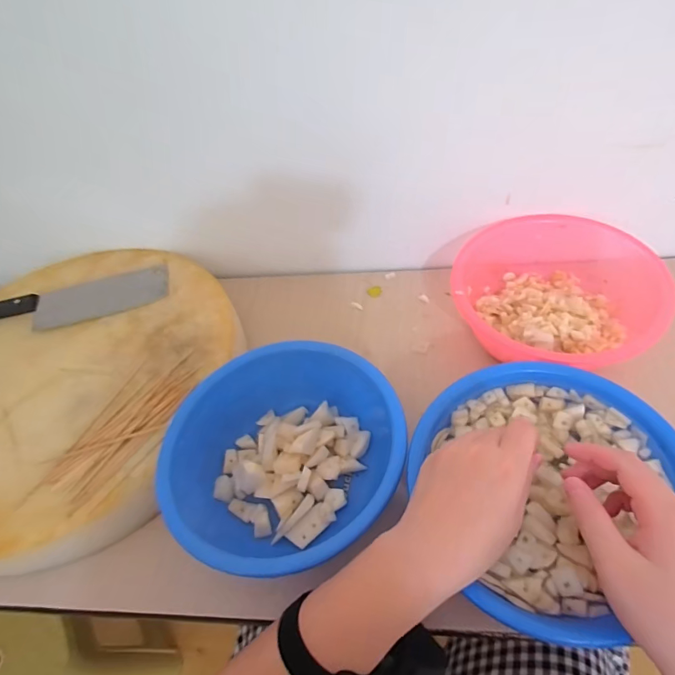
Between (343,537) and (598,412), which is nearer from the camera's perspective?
(343,537)

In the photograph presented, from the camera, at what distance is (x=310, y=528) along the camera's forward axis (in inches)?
15.22

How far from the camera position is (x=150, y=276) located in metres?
0.586

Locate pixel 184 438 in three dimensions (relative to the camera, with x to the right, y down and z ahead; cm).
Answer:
(-14.8, 9.9, 41.0)

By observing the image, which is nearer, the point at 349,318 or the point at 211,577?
the point at 211,577

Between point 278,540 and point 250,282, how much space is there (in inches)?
15.35

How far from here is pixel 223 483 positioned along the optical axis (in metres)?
0.424

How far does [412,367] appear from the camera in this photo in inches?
19.56

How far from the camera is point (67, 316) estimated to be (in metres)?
0.570

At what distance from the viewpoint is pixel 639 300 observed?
0.441 meters

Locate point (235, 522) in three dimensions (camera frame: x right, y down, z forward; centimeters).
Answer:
(-9.8, 18.1, 39.8)

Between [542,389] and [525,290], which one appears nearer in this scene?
[542,389]

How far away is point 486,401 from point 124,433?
36.3 centimetres

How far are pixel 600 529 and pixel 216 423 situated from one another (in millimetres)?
355

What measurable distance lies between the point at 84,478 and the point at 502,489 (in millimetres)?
380

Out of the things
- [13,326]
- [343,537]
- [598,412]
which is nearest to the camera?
[343,537]

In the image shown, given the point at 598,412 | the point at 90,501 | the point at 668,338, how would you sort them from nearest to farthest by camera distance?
the point at 598,412 < the point at 90,501 < the point at 668,338

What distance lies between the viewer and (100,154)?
36.67 inches

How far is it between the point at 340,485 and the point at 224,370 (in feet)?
0.551

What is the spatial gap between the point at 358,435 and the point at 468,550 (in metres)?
0.203

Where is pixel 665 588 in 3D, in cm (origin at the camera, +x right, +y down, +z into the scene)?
(18.3, 14.0, 20.7)

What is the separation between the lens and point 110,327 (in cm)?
55.6

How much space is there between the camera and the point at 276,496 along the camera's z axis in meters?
0.404
